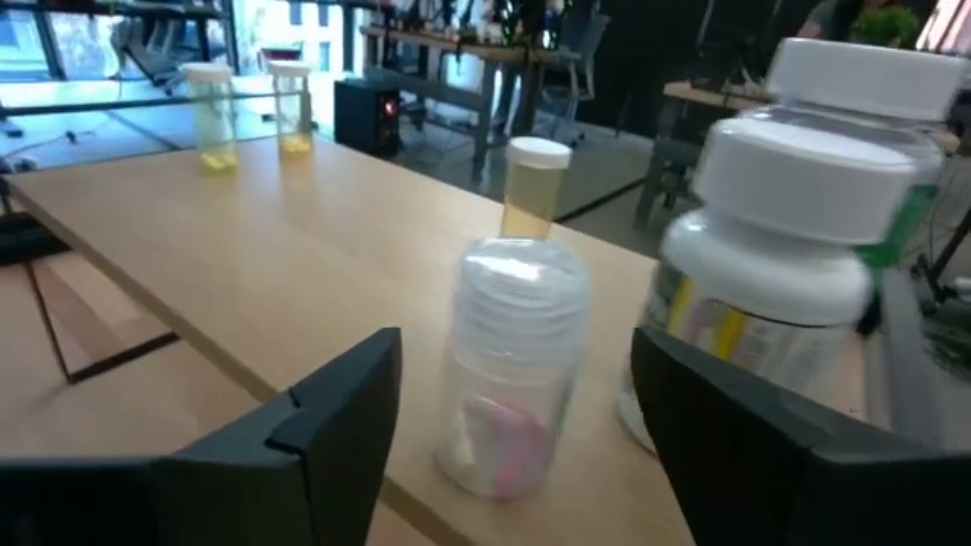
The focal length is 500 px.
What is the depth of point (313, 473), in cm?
6.1
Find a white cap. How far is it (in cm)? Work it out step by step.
Position in the image: (888, 82)
Endpoints: (863, 111), (872, 45)
Size in pixels = √((872 - 863)² + (111 - 45)²) = 67 px
True size ≈ 1.8 cm
Distance from the camera = focal length · true size / size in pixels = 500 · 1.8 / 67 = 13.4 cm
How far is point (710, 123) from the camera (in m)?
2.565
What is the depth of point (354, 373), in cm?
8.0
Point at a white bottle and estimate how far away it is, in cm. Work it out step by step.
Position in the image: (760, 290)
Endpoints: (700, 209), (868, 280)
Size in pixels = √((868 - 700)² + (280 - 209)²) = 182 px
True size ≈ 4.1 cm
Distance from the camera = focal length · true size / size in pixels = 500 · 4.1 / 182 = 11.3 cm
